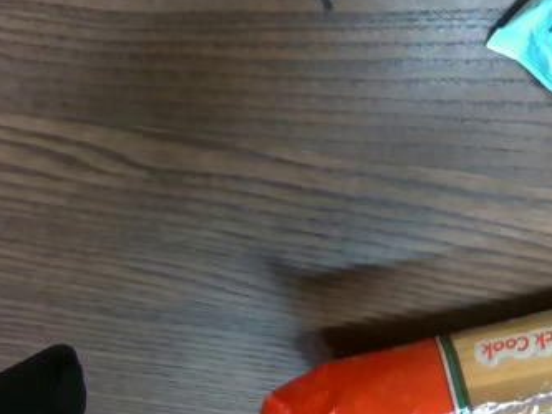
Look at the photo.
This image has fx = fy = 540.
What distance is the surface at 315,396 from the camera at? I need it in millimetres.
=> Approximately 189mm.
Which is nearest the camera out of the surface at 450,136 and the surface at 27,398?
=> The surface at 27,398.
Need the camera-distance difference: the surface at 130,365 minus the surface at 217,179. I need it in millimetres.
=> Approximately 37mm.
What's the spatial distance between the surface at 217,179 and the surface at 450,136? I need it in millimetres.
=> Approximately 87mm.
How far into the scene is the surface at 166,413, counting from the camera? I need it in millimetres.
=> Approximately 251mm.
Let me know the depth of the surface at 224,385. I need it in millimetres.
=> Approximately 241mm.
Based on this photo, what's the distance between the surface at 166,413 and the surface at 130,365? I need it in millimetres.
=> Approximately 28mm.
Not the pixel distance, the real one: how far is the surface at 224,385 from the surface at 27,398? I need it in millimetres.
=> Approximately 161mm.
